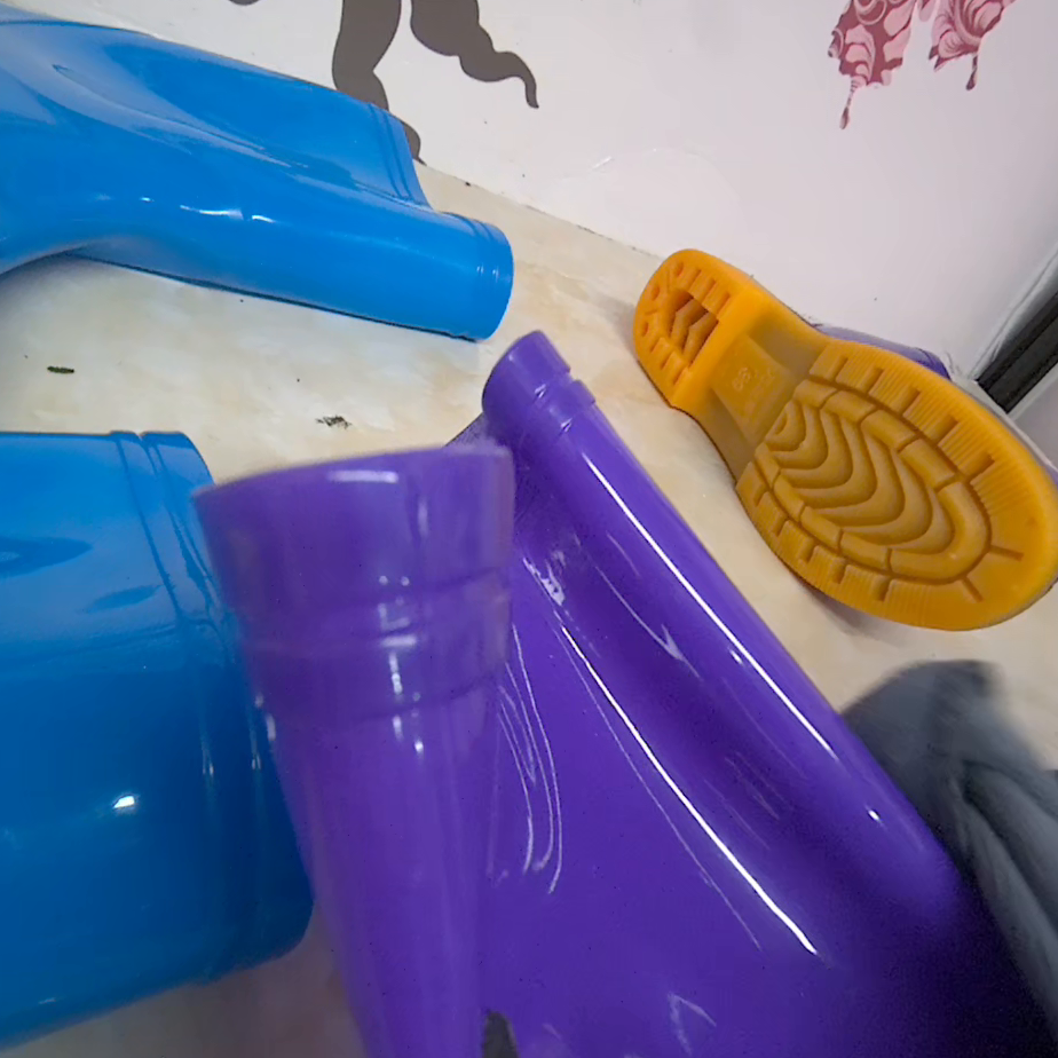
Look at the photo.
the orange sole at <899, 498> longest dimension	22.4 cm
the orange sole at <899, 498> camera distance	29.2 cm
